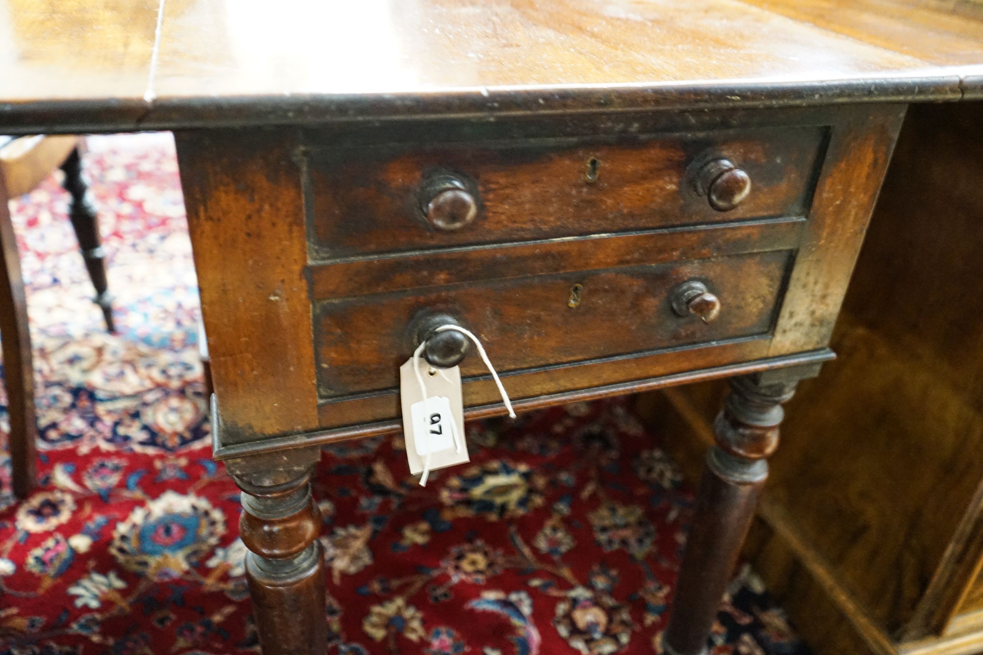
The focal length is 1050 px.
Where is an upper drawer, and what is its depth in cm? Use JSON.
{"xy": [549, 189], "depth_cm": 70.4}
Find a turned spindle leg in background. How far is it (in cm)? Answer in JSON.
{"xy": [88, 233], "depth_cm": 152.3}
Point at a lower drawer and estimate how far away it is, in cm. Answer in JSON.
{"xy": [546, 316], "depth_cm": 76.2}
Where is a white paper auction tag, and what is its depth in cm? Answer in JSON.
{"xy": [433, 416], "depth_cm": 76.2}
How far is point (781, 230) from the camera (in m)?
0.779
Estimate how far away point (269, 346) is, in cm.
69.5
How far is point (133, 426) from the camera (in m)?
1.446
